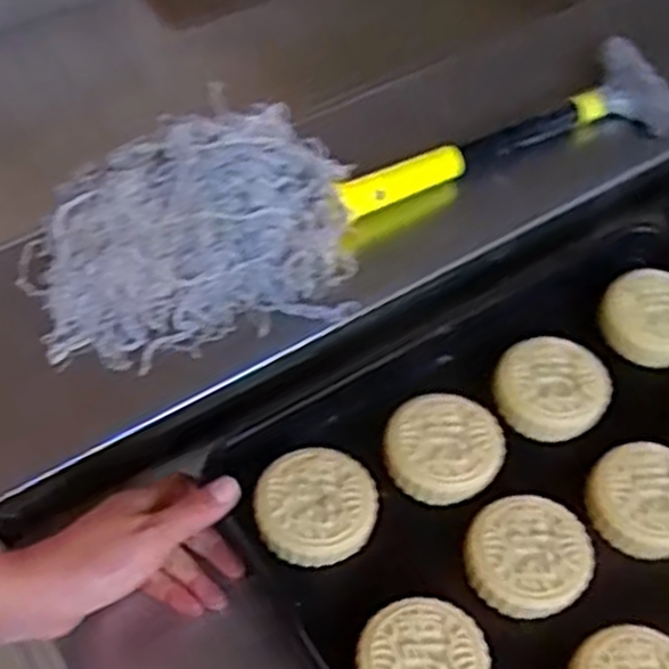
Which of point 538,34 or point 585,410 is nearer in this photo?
point 585,410

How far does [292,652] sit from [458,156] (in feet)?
1.22

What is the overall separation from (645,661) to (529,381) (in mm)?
187

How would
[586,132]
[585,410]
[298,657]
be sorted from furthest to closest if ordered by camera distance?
[586,132] → [585,410] → [298,657]

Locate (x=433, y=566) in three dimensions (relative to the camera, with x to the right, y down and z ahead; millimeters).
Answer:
(61, 142, 530)

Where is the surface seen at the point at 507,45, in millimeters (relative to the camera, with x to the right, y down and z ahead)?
(144, -240, 752)

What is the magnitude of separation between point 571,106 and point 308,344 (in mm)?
299

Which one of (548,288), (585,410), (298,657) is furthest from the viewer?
(548,288)

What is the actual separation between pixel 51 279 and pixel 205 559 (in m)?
0.21

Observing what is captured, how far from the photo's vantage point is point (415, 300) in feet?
2.06

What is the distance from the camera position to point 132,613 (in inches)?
21.16

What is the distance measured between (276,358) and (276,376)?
19mm

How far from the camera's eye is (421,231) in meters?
0.68

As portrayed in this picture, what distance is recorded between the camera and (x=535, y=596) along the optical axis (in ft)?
1.65

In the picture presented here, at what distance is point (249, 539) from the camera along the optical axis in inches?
20.87

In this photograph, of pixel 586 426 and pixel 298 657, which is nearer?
pixel 298 657

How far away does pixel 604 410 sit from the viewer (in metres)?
0.58

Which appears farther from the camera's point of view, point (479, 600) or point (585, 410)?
point (585, 410)

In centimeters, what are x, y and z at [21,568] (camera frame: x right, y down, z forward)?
(-15.7, 11.6, 42.9)

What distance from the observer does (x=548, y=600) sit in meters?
0.50

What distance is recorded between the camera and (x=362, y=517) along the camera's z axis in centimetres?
51.7

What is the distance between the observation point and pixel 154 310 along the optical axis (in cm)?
58.0

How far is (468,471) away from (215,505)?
0.16 m
